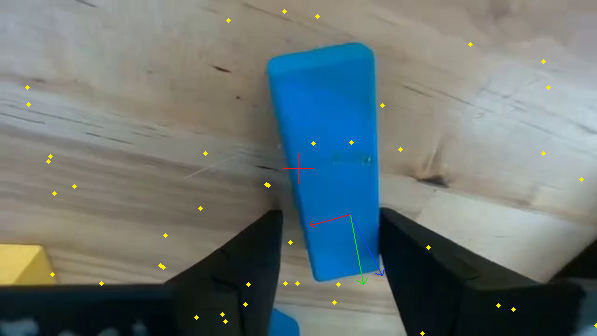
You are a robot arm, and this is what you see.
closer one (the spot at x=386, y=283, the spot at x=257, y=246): The spot at x=257, y=246
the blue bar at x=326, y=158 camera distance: 7.8 centimetres
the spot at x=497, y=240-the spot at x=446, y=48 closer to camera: The spot at x=446, y=48
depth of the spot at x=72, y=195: 8.2 centimetres
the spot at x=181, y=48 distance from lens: 6.6 centimetres
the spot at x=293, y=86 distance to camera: 6.7 centimetres
